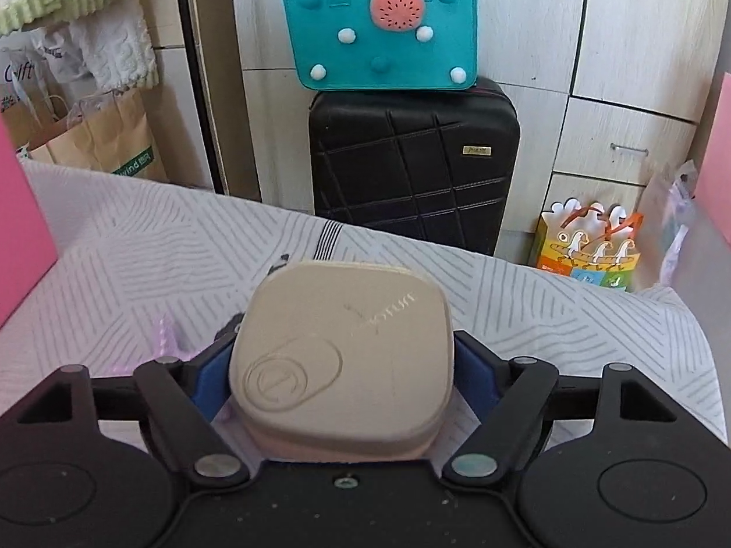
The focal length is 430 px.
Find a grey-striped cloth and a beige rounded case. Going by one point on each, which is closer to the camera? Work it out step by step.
Grey-striped cloth: at (557, 321), depth: about 17.5 cm
Beige rounded case: at (354, 333), depth: about 12.8 cm
Compare the depths: 12.8 < 17.5
Answer: beige rounded case
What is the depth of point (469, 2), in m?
0.56
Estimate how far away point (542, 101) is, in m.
0.80
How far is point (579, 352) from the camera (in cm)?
16.1
